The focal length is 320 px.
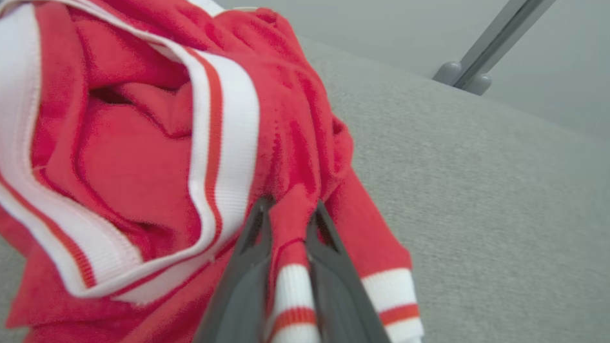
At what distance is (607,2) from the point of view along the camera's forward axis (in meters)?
0.522

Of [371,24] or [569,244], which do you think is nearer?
[569,244]

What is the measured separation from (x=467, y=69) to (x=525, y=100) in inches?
6.97

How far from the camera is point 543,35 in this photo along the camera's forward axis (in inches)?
22.01

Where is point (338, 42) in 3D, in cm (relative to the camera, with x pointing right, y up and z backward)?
(6.4, 24.5, -61.3)

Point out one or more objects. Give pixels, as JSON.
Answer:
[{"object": "close red garment", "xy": [141, 149]}]

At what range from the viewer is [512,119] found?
33.7cm

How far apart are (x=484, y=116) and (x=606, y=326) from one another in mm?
199

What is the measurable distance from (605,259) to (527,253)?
0.282 ft

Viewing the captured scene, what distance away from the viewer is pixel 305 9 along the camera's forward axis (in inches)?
22.31

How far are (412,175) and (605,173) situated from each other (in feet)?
0.894

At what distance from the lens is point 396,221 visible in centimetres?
19.0

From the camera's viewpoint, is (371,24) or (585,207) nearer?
(585,207)

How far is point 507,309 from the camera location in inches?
6.97

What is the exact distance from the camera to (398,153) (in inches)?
9.13

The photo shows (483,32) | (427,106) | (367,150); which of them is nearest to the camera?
(367,150)

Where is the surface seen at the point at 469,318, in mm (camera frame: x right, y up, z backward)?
(88, -79, -166)

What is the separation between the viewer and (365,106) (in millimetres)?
255
